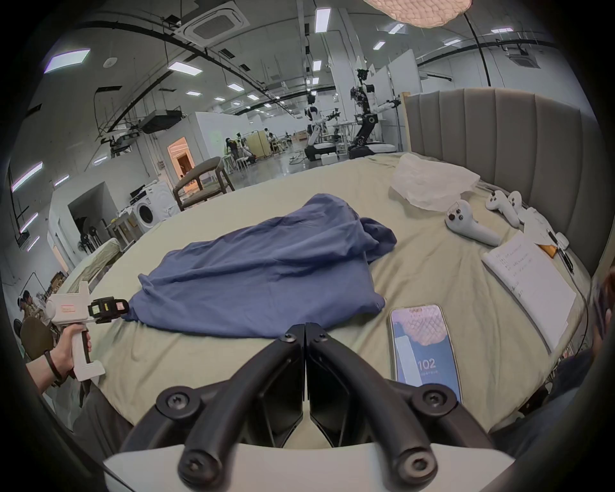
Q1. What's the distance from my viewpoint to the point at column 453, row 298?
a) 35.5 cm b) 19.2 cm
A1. b)

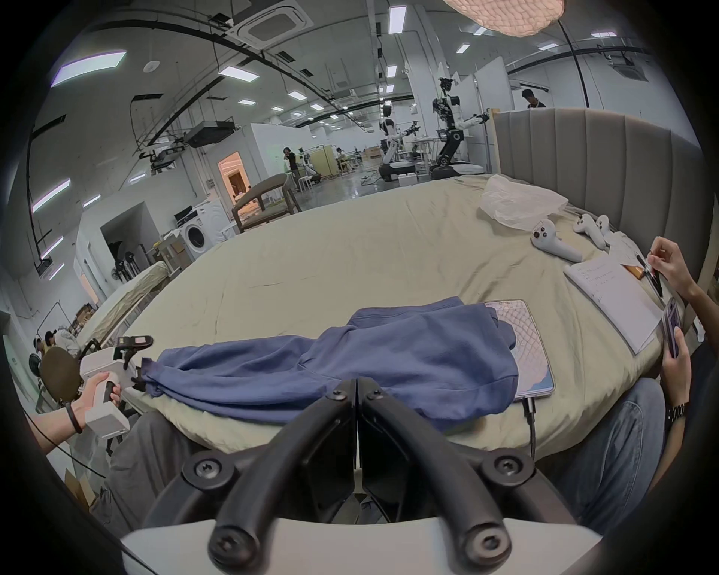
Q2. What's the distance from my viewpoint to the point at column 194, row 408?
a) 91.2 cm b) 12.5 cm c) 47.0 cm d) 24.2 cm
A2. d)

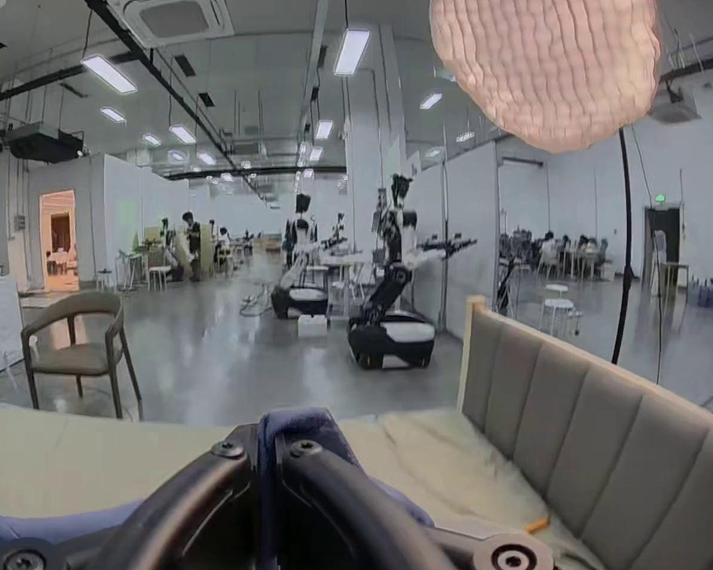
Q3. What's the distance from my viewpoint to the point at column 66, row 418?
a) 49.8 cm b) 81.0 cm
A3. b)

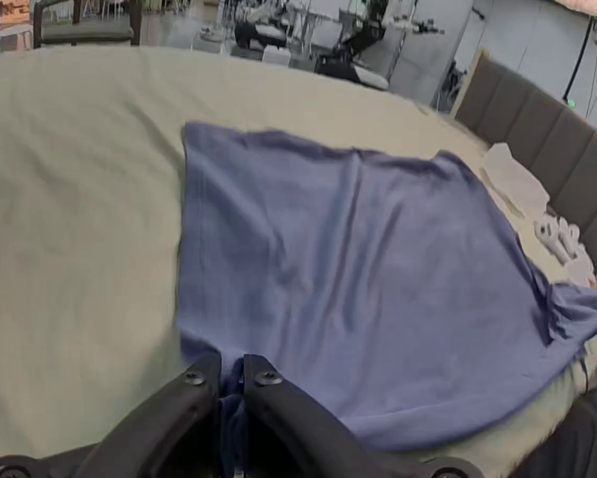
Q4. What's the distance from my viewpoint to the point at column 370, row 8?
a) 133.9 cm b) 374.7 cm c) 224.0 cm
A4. c)

